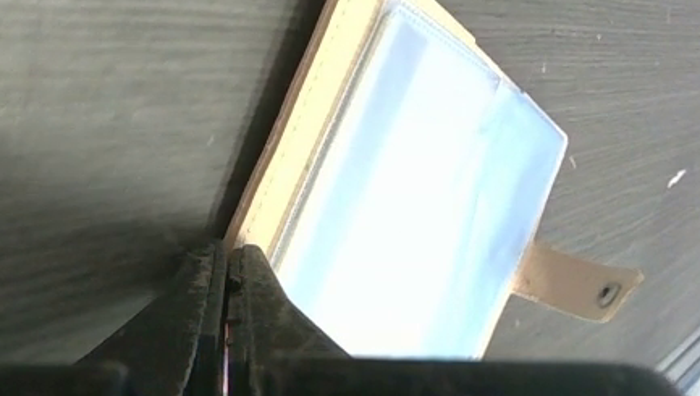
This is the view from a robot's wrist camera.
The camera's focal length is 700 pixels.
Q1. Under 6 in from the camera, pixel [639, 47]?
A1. No.

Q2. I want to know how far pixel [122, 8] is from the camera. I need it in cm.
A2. ~11.4 cm.

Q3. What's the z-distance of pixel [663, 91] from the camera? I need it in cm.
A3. ~37.1 cm.

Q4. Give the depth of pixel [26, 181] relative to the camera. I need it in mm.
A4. ~109 mm.

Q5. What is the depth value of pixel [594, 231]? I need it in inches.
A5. ~13.8 in.

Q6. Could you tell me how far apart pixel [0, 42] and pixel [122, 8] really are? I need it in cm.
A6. ~2.3 cm.

